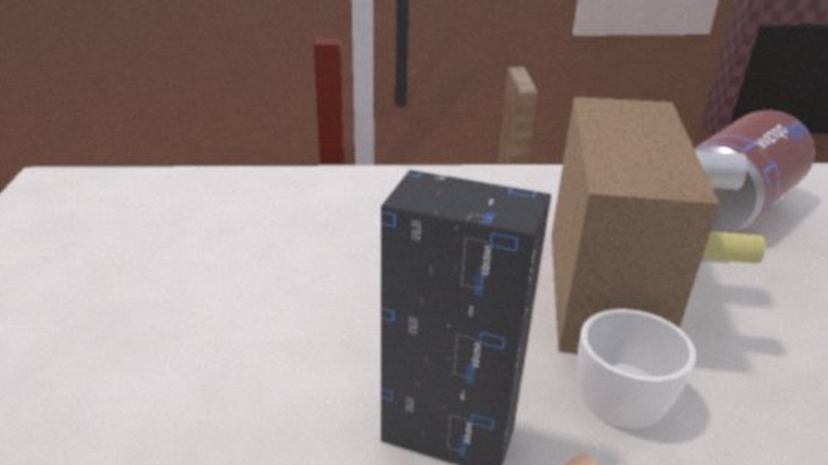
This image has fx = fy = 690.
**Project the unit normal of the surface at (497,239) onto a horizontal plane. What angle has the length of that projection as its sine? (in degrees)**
90

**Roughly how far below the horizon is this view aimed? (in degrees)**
32

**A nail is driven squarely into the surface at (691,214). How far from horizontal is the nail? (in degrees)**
0

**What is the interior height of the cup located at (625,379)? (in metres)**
0.037

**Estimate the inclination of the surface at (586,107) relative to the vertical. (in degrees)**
90

